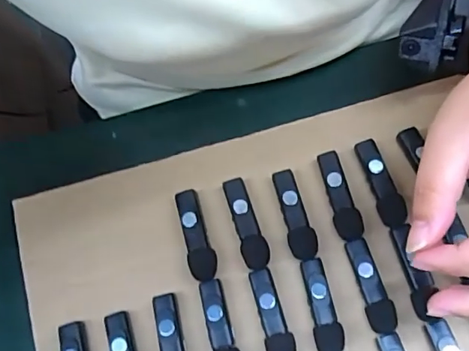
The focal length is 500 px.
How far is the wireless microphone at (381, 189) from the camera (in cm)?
35.2
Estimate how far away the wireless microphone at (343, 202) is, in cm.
35.0
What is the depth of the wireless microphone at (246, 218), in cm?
34.6
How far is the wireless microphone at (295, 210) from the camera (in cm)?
34.8
